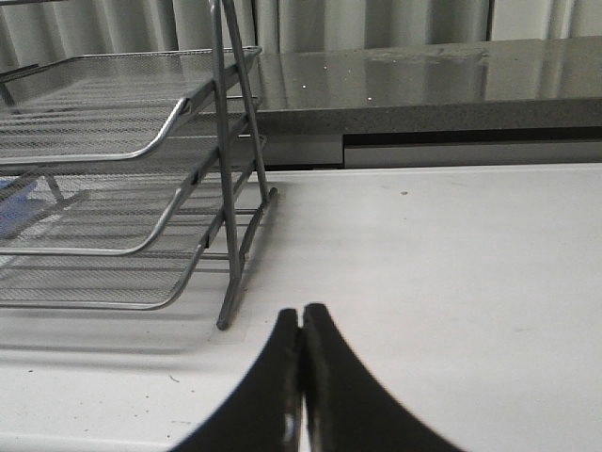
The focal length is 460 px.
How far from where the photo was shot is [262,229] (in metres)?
0.55

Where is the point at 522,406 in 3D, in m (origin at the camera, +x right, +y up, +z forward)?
(0.149, -0.126, 0.310)

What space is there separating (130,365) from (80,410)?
0.150ft

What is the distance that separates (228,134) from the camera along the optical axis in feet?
1.34

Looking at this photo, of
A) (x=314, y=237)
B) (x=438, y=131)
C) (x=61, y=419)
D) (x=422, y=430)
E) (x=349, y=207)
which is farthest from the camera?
(x=438, y=131)

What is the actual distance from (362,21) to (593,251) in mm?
968

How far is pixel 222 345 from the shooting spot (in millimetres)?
379

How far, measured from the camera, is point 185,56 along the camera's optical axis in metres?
0.62

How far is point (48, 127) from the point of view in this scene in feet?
1.34

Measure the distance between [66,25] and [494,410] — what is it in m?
1.43

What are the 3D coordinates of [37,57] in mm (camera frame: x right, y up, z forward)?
(-756, 455, 1354)

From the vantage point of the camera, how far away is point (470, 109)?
0.64 meters

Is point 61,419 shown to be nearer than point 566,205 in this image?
Yes

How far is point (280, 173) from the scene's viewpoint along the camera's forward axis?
2.287 ft

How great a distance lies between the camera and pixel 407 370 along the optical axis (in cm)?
34.4

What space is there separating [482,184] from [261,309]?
0.37 m

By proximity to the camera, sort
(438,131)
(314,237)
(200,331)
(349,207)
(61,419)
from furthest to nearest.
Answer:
1. (438,131)
2. (349,207)
3. (314,237)
4. (200,331)
5. (61,419)

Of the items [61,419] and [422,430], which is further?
[61,419]

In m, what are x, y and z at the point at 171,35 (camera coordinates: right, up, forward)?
(-0.363, 0.515, 1.339)

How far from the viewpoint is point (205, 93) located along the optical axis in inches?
14.75

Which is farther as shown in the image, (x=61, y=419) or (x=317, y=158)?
(x=317, y=158)

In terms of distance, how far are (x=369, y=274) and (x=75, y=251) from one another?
0.855ft

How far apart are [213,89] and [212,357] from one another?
22.0cm
